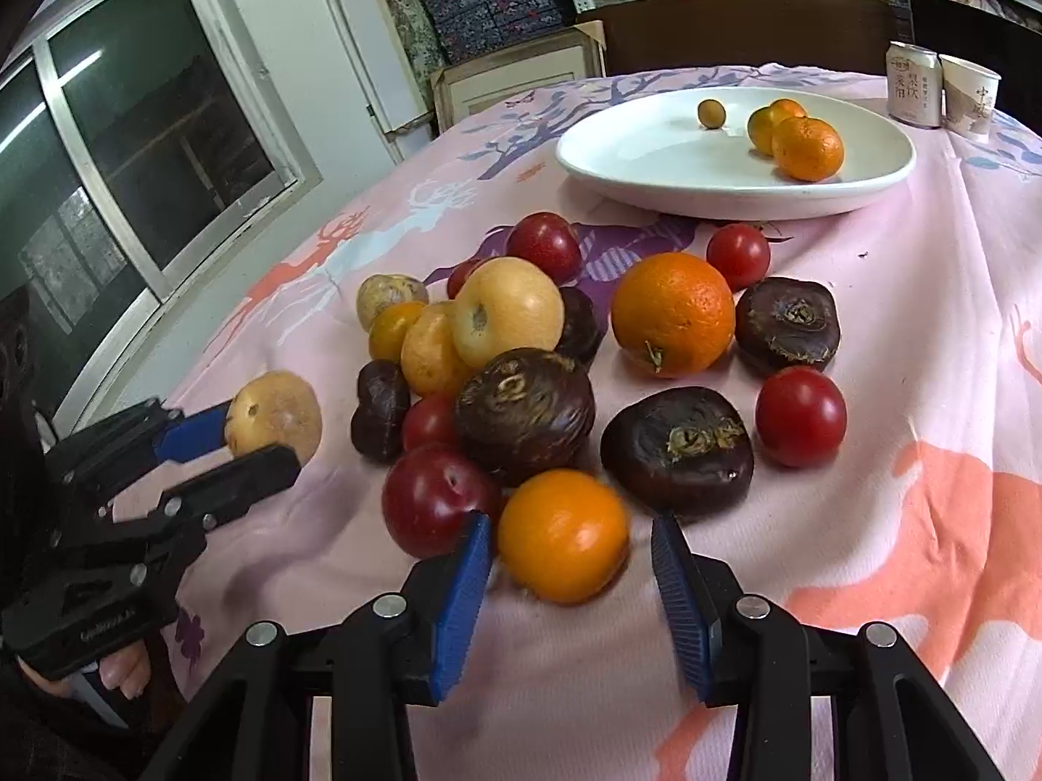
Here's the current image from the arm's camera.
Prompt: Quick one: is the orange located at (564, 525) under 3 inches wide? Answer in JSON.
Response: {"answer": true}

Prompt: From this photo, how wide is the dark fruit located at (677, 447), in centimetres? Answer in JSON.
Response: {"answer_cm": 4.3}

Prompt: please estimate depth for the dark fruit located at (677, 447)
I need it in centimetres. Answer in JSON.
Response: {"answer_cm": 12.8}

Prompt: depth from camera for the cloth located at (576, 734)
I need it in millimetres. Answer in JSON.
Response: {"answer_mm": 91}

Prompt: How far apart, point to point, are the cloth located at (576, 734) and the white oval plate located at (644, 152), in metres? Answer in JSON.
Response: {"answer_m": 0.363}

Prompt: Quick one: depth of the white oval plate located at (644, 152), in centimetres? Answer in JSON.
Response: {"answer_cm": 30.9}

